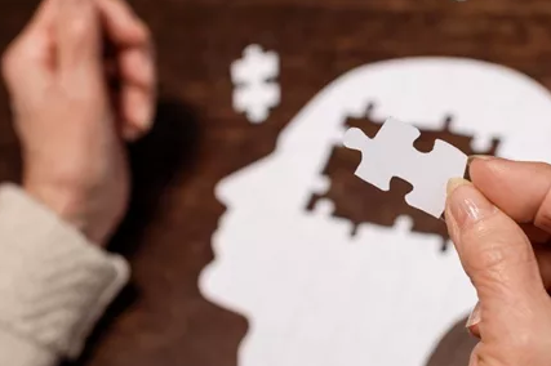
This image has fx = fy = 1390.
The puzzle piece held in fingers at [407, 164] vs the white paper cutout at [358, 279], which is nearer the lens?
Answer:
the puzzle piece held in fingers
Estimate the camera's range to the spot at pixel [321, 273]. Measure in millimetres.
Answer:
679 millimetres
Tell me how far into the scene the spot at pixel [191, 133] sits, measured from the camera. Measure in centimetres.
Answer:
72.7 centimetres
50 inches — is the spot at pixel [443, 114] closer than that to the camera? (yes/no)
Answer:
yes
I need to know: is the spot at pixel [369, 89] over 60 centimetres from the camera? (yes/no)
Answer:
yes
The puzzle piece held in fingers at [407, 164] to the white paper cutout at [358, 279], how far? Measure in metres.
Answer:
0.144 metres
